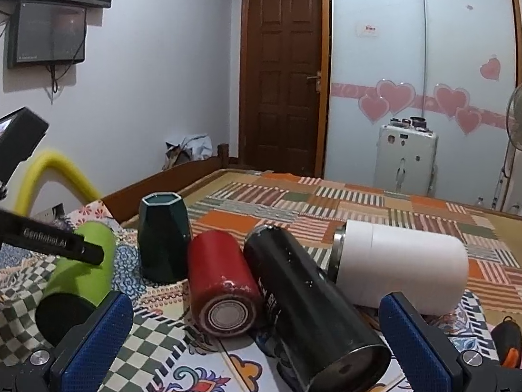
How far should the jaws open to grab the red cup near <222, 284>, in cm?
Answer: 5.5
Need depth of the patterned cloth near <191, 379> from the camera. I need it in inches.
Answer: 7.5
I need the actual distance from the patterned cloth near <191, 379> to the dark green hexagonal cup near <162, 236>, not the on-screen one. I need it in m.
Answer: 0.155
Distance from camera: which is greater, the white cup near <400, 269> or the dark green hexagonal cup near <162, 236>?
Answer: dark green hexagonal cup
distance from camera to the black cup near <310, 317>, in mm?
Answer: 182
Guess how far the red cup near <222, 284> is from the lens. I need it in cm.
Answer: 21.7
